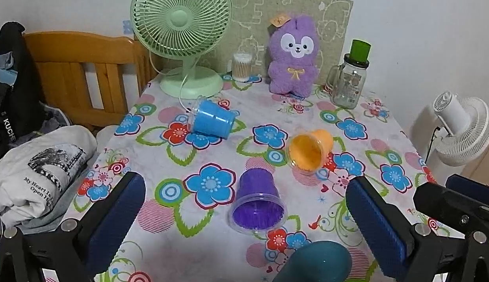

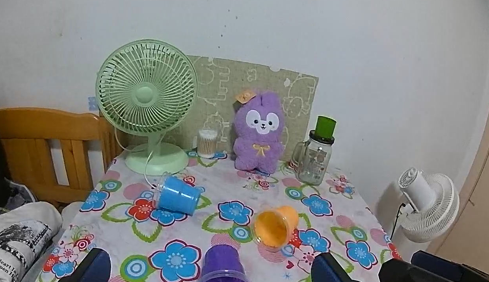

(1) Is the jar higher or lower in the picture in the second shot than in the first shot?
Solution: lower
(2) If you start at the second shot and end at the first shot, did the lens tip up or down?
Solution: down
